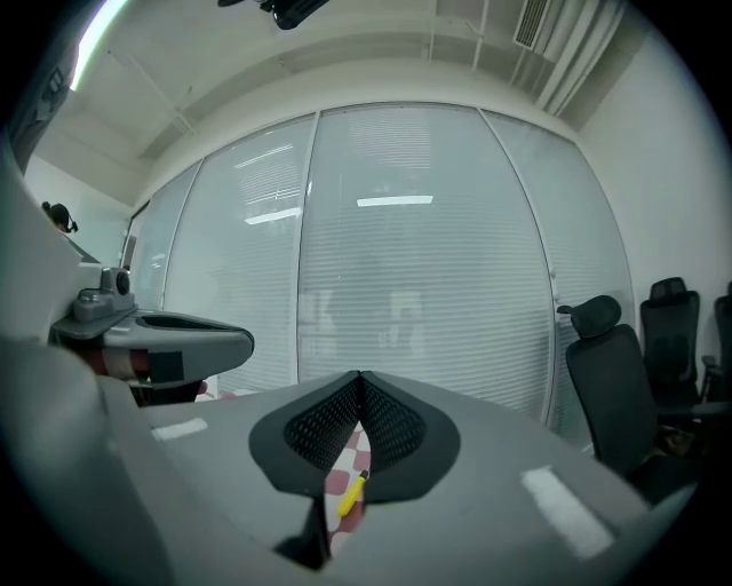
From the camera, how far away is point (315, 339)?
1.967 ft

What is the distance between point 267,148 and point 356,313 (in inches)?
44.76

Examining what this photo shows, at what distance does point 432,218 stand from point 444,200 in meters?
0.10

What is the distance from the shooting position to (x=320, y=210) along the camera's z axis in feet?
2.23

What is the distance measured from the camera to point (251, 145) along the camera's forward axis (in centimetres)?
83.7

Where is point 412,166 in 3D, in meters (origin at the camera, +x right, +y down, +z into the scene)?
(0.209, -0.548, 0.658)

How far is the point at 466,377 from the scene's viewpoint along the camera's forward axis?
1.684 ft

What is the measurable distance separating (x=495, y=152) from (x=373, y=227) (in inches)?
31.35

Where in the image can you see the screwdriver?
[353,492]

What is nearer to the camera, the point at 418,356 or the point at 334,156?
the point at 418,356

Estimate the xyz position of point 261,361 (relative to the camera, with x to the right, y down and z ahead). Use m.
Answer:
(-0.419, 0.287, 0.607)

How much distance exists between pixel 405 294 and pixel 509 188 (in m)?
0.71

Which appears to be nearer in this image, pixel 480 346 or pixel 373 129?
pixel 480 346

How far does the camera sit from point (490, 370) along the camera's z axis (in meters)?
0.51

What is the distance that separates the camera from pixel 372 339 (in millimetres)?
576

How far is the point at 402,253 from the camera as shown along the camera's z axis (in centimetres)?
60.7

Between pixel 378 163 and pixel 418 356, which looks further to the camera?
pixel 378 163

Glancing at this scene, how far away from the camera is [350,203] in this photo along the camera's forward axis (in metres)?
0.67
